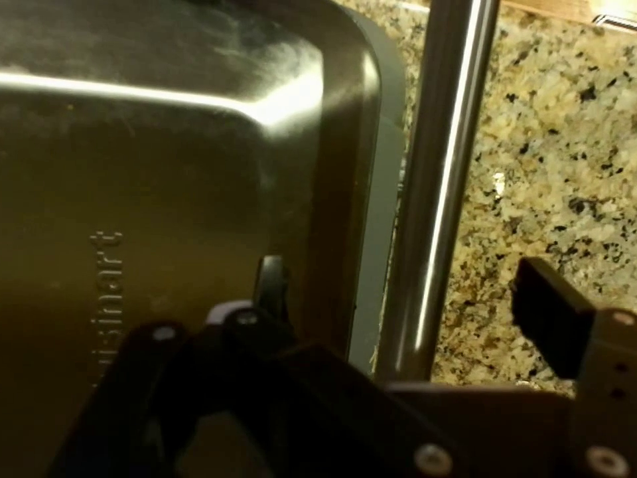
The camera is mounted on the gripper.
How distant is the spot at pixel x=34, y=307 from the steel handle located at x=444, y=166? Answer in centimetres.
17.1 cm
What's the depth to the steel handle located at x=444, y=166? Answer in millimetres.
148 mm
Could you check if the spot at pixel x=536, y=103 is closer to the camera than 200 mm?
nope
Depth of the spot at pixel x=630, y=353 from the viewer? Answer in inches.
3.9 in
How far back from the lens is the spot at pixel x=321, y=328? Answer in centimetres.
23.0 cm
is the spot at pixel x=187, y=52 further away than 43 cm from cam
nope
